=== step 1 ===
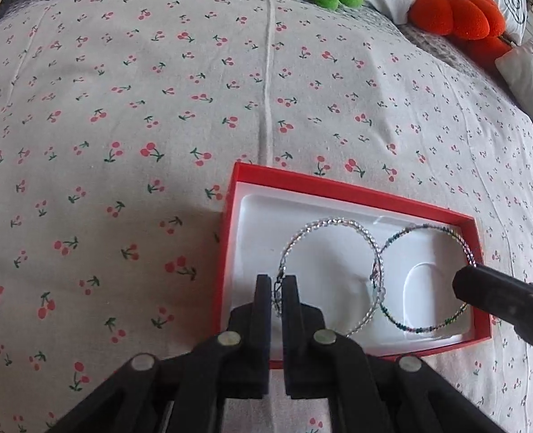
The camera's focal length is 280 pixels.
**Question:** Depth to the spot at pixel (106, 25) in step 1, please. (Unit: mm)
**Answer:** about 212 millimetres

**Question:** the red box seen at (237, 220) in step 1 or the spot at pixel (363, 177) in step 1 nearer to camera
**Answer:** the red box seen at (237, 220) in step 1

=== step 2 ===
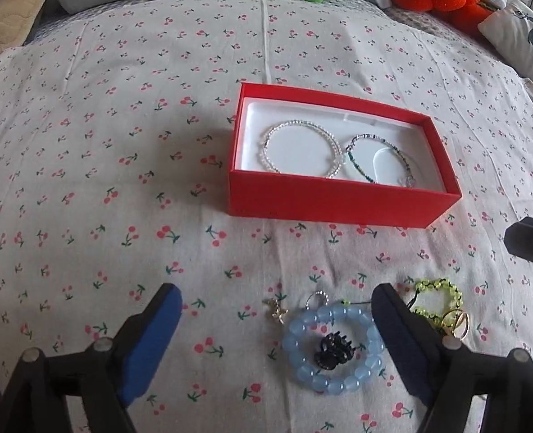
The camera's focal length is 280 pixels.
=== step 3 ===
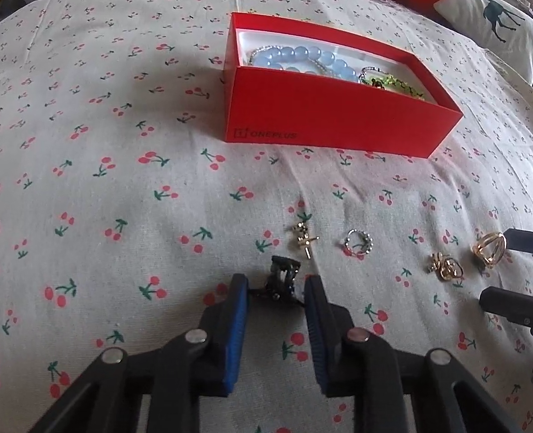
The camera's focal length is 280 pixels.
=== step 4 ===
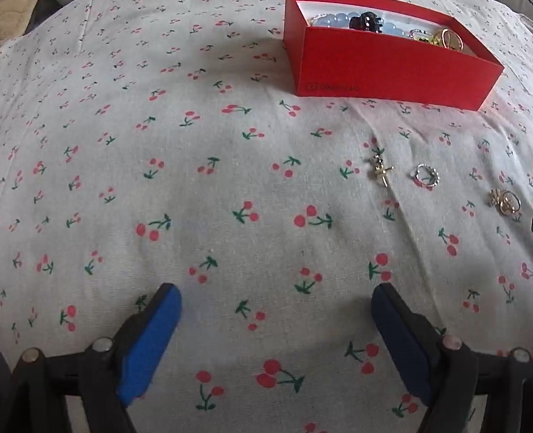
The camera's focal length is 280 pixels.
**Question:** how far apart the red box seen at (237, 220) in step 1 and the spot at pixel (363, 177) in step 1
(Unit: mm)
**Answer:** about 128 millimetres

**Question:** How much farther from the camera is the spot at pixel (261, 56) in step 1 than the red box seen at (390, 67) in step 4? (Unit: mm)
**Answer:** 92 millimetres

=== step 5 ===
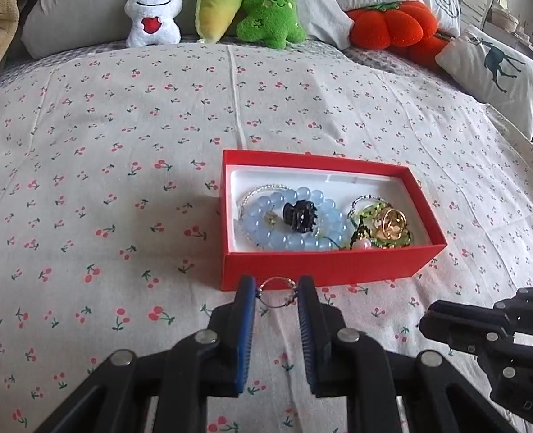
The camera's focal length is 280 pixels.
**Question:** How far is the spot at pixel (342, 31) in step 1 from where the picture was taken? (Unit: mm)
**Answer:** about 282 millimetres

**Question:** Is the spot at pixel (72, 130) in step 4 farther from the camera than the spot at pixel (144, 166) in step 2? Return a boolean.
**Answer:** false

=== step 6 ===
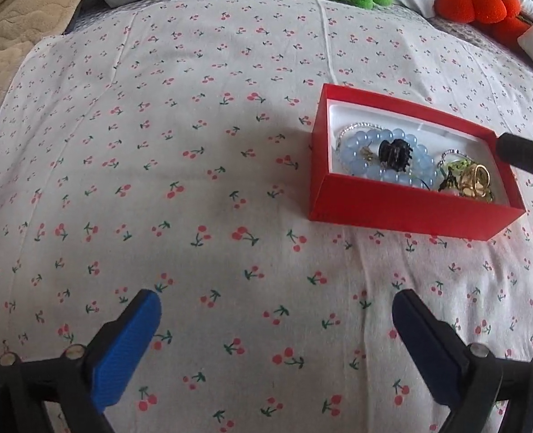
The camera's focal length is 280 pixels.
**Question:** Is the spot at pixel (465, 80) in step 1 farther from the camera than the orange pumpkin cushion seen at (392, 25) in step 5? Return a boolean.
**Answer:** false

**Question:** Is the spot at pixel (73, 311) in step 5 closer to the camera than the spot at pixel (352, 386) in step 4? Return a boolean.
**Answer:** false

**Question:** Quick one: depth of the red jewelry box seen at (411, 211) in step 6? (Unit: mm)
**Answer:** about 173 millimetres

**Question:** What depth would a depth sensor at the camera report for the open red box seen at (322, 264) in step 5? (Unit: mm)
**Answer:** about 182 millimetres

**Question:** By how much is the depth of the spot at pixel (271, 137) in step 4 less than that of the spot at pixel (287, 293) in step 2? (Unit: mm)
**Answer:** 29 millimetres

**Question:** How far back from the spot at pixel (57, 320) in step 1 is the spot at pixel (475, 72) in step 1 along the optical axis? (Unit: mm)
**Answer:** about 340 millimetres

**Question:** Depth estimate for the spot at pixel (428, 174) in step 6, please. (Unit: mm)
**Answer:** about 179 millimetres

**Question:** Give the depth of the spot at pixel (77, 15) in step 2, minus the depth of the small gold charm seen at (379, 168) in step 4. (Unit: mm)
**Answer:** 298 millimetres

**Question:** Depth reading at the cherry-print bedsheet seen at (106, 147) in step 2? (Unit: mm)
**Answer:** about 236 millimetres

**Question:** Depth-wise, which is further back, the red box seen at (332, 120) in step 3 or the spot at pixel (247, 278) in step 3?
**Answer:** the red box seen at (332, 120) in step 3

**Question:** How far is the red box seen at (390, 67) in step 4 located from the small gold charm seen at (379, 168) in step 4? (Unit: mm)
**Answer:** about 80 millimetres

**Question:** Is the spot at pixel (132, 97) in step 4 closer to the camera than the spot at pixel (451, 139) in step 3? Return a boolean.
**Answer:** true

